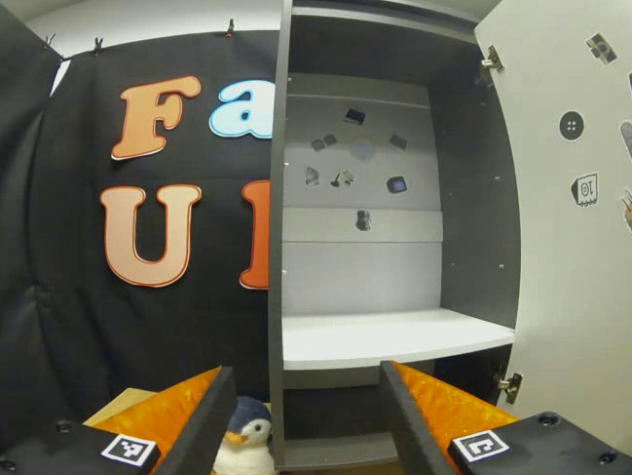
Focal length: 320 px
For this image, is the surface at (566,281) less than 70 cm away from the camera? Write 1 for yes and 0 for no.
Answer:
1
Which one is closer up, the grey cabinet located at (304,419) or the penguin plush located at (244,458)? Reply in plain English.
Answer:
Between the grey cabinet located at (304,419) and the penguin plush located at (244,458), the one closer to the camera is the penguin plush.
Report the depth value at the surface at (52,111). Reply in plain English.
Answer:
The range from the camera to the surface at (52,111) is 70.3 cm.
